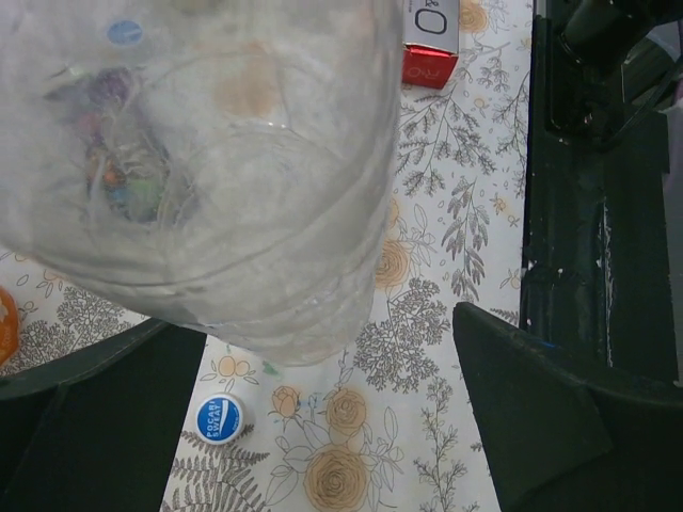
Estimate the distance between the camera and the surface at (621, 483). Approximately 6.6 centimeters.
What's the distance to the surface at (257, 378) from the camera position? Approximately 27.0 centimeters.
Tell me the distance from the viewpoint to the surface at (399, 140). Approximately 33.7 centimeters.
Is the surface at (604, 73) nearer to the camera than the surface at (403, 323), or the other way round? The surface at (403, 323).
Please report the distance between the lens and the surface at (600, 96). Approximately 37.2 centimeters.
